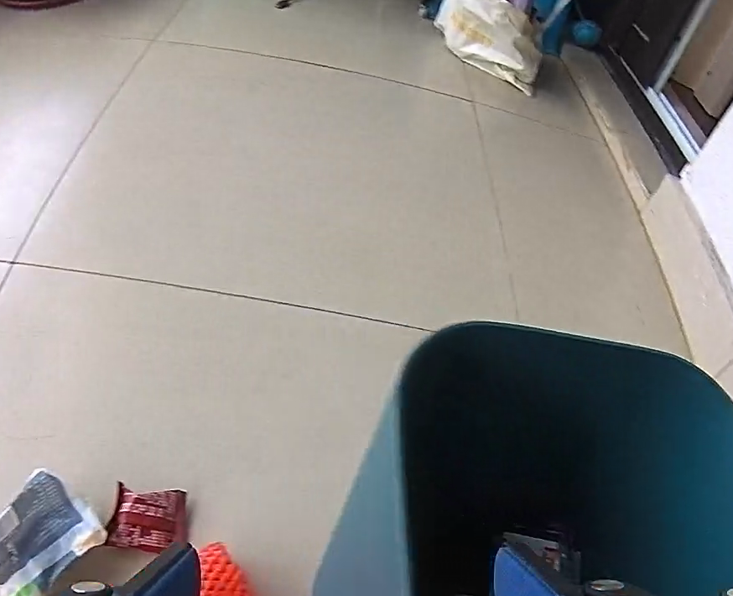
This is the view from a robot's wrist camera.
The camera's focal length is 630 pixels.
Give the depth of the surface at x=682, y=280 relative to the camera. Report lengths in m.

0.843

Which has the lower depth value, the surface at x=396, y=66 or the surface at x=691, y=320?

surface at x=691, y=320

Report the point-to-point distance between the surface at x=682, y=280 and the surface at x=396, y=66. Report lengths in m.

0.638

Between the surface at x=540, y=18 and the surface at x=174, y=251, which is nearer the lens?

surface at x=174, y=251

